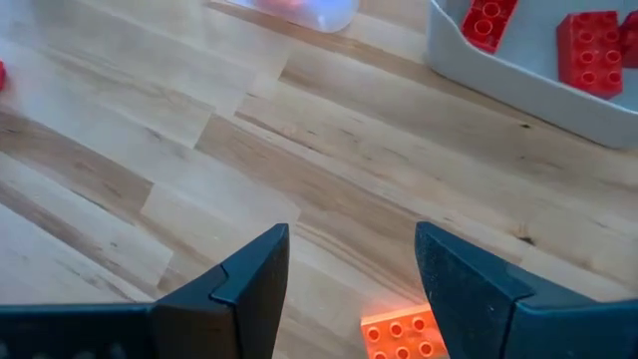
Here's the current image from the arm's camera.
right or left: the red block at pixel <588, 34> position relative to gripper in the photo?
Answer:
right
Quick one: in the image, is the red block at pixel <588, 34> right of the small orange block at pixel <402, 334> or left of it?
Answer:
right
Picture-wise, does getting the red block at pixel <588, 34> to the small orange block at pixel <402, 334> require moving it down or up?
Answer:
down
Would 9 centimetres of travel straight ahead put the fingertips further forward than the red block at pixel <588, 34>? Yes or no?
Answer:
no
